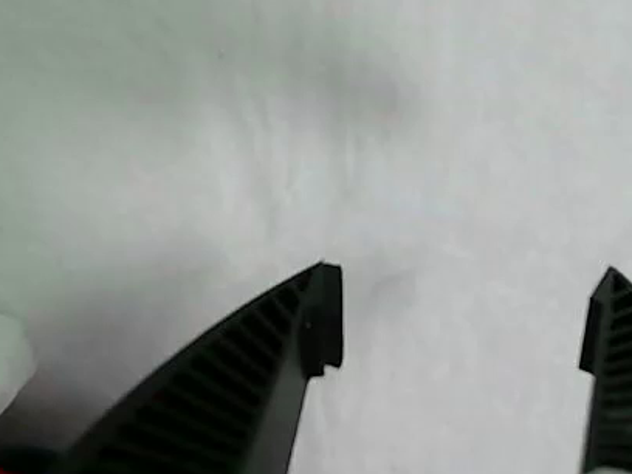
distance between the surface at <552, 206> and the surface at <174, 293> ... 9.5cm.
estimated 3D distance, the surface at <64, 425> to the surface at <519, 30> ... 15.6cm.
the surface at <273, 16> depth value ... 14.7cm.
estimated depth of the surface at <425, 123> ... 15.4cm.
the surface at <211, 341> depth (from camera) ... 10.7cm.
